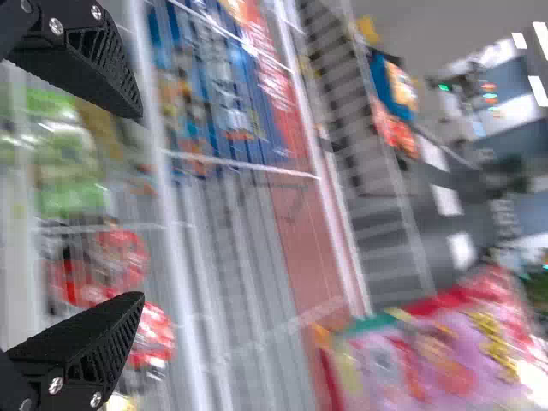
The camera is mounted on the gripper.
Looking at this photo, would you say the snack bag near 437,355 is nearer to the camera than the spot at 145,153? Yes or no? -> Yes.
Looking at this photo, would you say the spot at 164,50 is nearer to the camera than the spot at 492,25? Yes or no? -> Yes.
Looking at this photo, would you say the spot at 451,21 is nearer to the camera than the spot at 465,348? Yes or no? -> No.
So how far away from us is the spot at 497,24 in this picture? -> 67.9 inches.
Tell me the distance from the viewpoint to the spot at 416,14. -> 61.7 inches.
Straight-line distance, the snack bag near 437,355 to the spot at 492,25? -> 79.6 inches.
